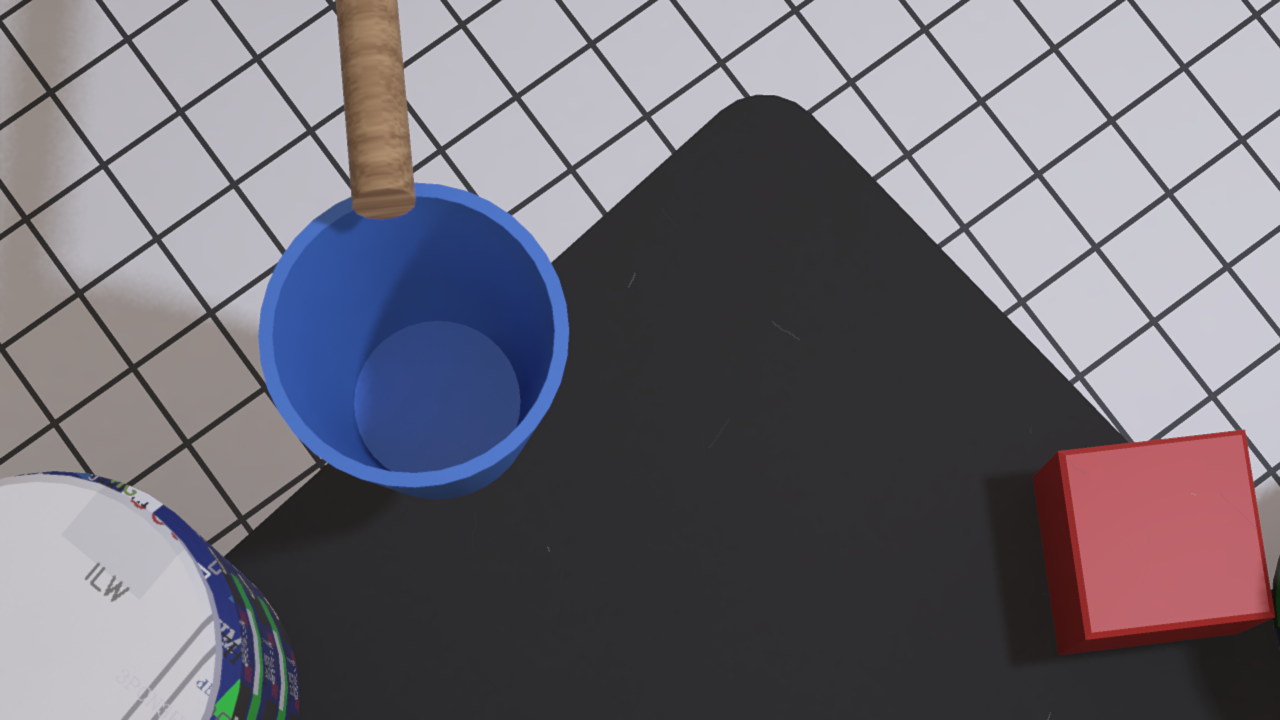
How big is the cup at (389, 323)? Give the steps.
Actual span ≈ 6.5 cm
Edges: (273, 272), (553, 396)
Apparent span = sqrt((553 - 273)^2 + (396 - 272)^2) = 306 px
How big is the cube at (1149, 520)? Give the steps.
Actual span ≈ 5.1 cm
Edges: (1138, 442), (1167, 641)
Apparent span = sqrt((1167 - 1138)^2 + (641 - 442)^2) = 201 px
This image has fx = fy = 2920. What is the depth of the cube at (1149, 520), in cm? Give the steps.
Distance from the camera = focal length * actual span / apparent span = 2920 * 5.1 / 201 = 74.1 cm
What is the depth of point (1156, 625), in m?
0.72
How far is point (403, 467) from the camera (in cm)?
69.7
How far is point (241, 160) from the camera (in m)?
0.79
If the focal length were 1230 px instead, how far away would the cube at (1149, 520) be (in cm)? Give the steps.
Distance from the camera = focal length * actual span / apparent span = 1230 * 5.1 / 201 = 31.2 cm
